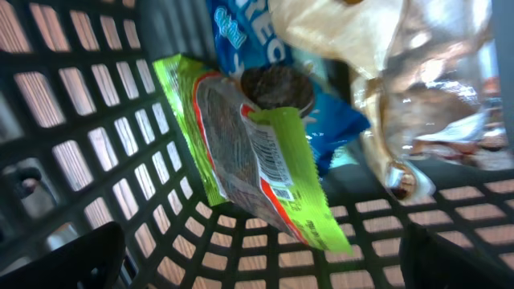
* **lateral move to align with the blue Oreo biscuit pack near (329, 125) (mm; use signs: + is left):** -50
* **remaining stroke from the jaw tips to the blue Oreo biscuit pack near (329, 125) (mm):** 100
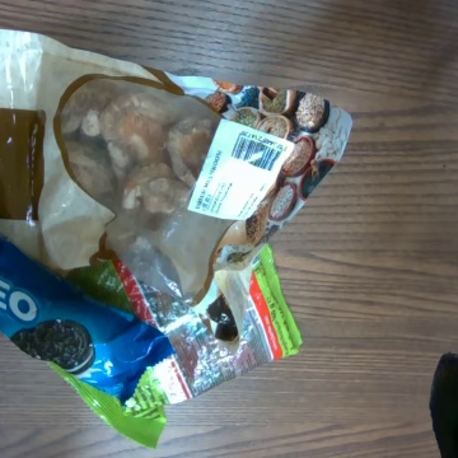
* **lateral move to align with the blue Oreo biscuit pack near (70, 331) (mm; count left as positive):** 77
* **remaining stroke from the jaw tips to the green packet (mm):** 150
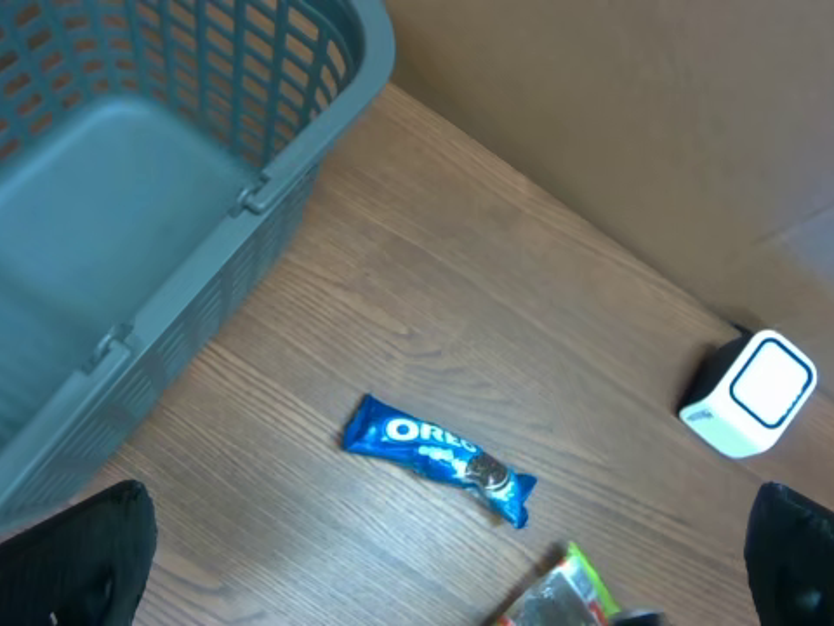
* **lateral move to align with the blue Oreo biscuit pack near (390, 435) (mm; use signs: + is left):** 50
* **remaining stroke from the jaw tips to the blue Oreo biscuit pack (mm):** 344
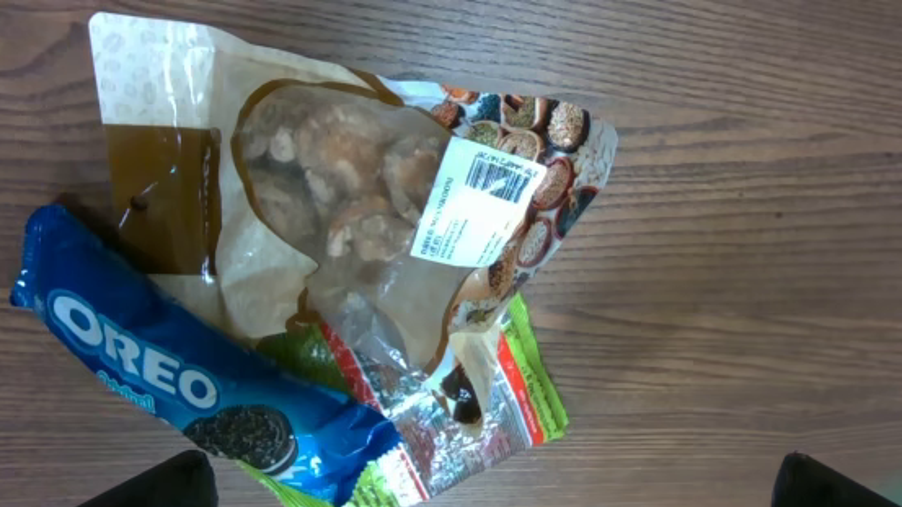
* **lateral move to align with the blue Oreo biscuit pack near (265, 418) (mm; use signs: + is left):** 94
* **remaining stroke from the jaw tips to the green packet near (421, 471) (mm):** 144
